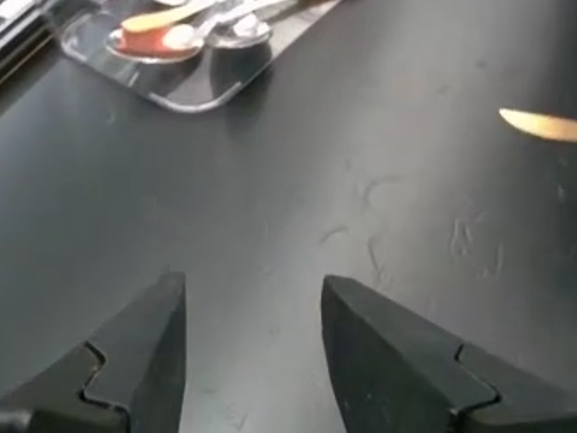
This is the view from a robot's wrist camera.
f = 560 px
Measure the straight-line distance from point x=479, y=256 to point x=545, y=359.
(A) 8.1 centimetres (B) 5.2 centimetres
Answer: (B)
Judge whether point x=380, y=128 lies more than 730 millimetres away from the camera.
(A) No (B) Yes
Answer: (A)
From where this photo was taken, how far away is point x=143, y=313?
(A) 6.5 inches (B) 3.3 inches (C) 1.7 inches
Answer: (B)
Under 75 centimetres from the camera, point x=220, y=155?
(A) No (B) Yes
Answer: (B)
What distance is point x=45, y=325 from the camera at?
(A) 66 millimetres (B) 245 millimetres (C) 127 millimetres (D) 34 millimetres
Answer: (B)
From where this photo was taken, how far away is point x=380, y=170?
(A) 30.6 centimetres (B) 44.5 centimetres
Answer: (A)
